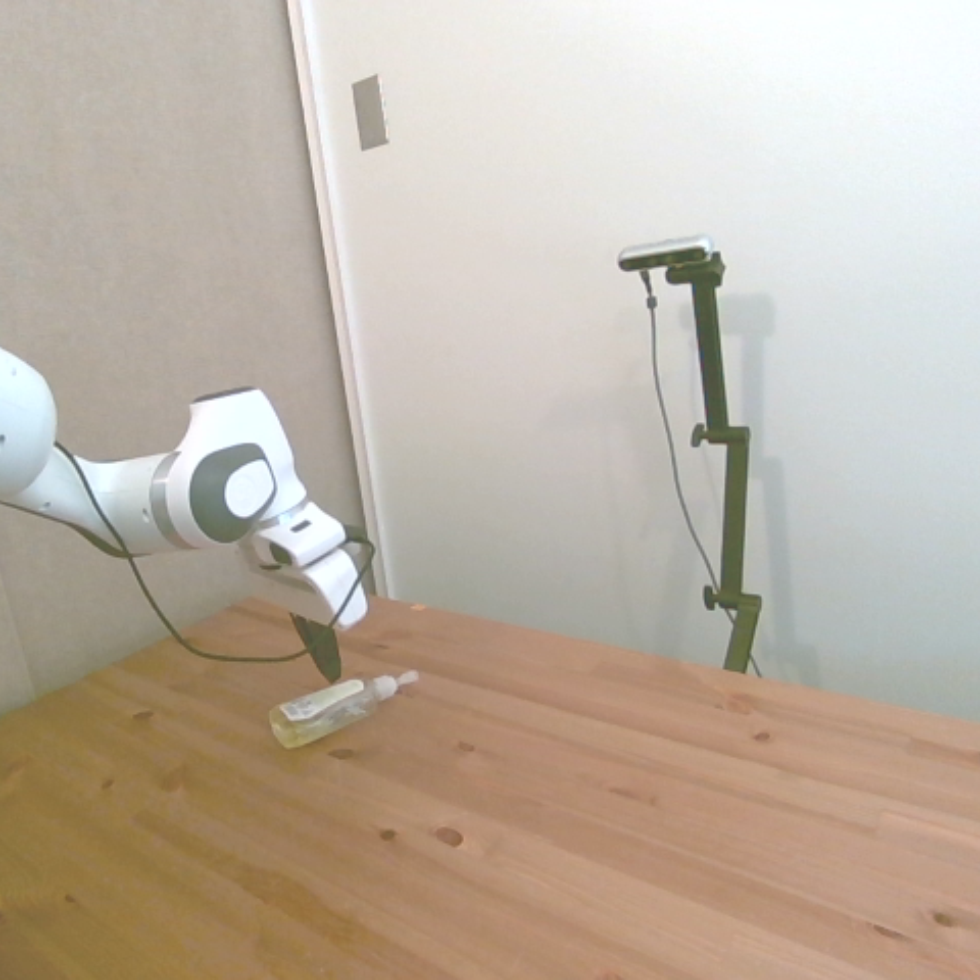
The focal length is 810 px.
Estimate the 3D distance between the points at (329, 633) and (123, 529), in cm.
25.8
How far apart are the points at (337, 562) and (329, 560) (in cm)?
0.8
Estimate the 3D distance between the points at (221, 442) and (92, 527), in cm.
14.5
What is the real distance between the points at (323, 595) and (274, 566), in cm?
7.9
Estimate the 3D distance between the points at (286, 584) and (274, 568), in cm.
2.9
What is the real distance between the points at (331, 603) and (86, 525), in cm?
24.1
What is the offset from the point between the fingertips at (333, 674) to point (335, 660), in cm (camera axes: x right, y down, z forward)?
0.4, -1.9, -1.3
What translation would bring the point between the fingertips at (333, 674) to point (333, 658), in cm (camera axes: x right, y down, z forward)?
0.2, -2.2, -1.6
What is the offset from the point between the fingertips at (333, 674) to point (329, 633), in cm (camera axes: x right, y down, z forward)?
-0.2, -5.2, -3.0
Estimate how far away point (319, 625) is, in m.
0.88
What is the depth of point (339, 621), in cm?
80.5
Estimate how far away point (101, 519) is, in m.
0.76
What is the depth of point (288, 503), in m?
0.82
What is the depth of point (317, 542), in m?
0.80
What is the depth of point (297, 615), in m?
0.90
